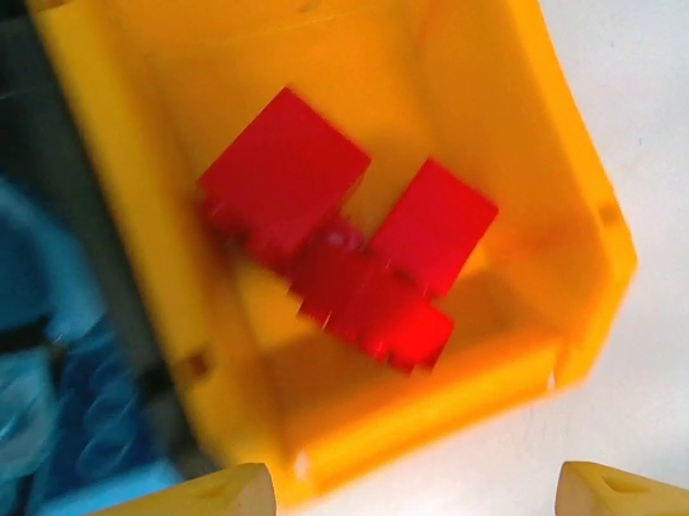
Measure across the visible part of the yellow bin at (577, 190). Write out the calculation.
True size ~ 11.9 cm
Opposite edges: (134, 264), (571, 96)
Size in pixels = sqrt((571 - 134)**2 + (264 - 96)**2) = 468 px
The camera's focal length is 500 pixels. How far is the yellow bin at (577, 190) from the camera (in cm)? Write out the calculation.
Distance from the camera = focal length * true size / size in pixels = 500 * 11.9 / 468 = 12.7 cm
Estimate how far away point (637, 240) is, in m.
0.226
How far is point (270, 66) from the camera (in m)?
0.191
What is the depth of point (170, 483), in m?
0.124
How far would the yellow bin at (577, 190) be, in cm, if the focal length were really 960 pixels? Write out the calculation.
Distance from the camera = focal length * true size / size in pixels = 960 * 11.9 / 468 = 24.4 cm
